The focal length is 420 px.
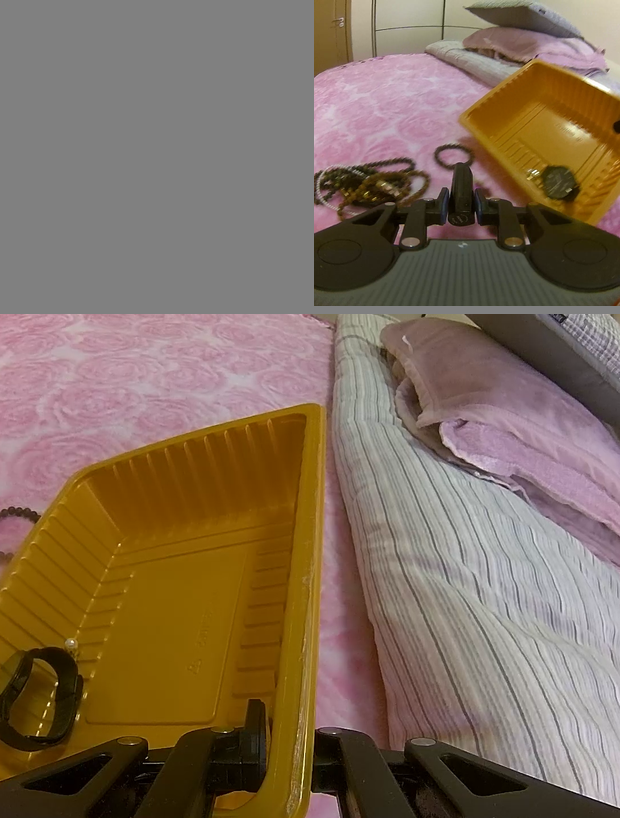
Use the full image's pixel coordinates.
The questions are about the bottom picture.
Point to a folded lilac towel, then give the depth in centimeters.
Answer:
[529,433], 39.2 centimeters

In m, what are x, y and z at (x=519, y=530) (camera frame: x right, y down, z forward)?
(0.180, -0.033, 0.332)

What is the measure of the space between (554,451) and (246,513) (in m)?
0.349

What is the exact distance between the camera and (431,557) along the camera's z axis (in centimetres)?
29.4

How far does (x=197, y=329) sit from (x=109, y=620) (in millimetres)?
728

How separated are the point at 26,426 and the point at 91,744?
380 mm

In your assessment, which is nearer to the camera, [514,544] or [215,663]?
[215,663]

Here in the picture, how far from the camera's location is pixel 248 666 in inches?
8.02

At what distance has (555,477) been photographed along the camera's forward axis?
428mm

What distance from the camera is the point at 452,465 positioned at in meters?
0.403

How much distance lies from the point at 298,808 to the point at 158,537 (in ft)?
0.854

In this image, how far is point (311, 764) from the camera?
9.1 centimetres

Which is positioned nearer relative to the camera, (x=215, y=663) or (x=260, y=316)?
(x=215, y=663)

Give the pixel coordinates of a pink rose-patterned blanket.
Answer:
(76,357)

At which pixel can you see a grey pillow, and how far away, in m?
(559, 329), 0.343 m

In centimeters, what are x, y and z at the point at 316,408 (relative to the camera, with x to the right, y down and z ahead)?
(0.6, -10.2, 26.3)

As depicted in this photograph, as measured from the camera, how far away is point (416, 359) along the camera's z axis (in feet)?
1.750

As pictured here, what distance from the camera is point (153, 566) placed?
282mm

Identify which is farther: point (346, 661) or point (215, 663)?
point (346, 661)

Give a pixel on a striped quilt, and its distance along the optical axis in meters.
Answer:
[502,613], 0.263 meters

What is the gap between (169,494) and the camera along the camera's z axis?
29.8cm
